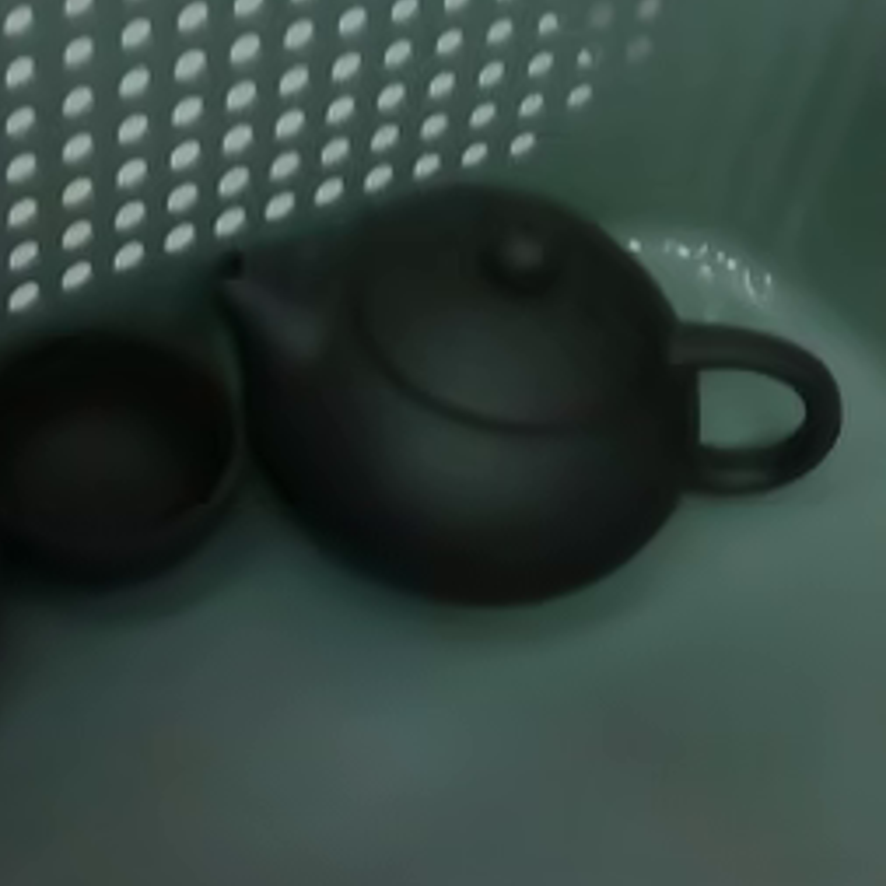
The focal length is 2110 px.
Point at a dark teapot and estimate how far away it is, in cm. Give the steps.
Pixel: (471, 372)
Edges: (461, 186), (601, 571)
Span in the image = √((601 − 461)² + (571 − 186)²) = 410 px
Actual span ≈ 7.2 cm
Depth = focal length × actual span / span in the image = 2110 × 7.2 / 410 = 37.1 cm
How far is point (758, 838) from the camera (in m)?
0.356
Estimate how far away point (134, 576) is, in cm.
35.9
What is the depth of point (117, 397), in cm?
37.3
